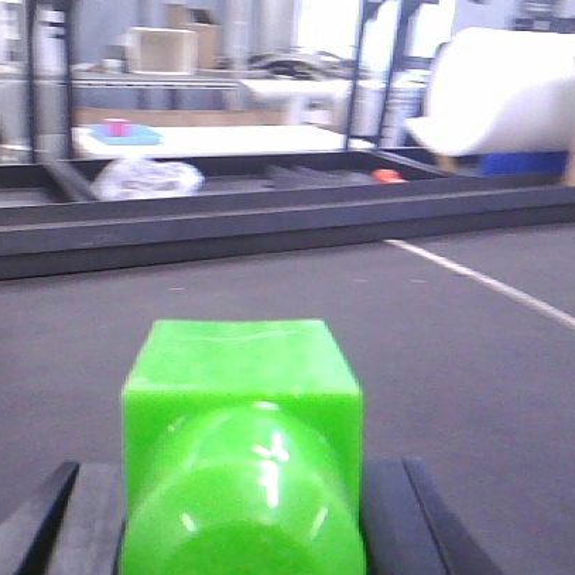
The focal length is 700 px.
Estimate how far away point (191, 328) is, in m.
0.134
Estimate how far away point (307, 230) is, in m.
1.214
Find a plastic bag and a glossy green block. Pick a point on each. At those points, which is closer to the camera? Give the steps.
Plastic bag: pixel (129, 177), depth ~ 180.2 cm
Glossy green block: pixel (242, 564), depth ~ 8.6 cm
Depths: 8.6 < 180.2
Closer to the camera: glossy green block
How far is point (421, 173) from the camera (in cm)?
207.6
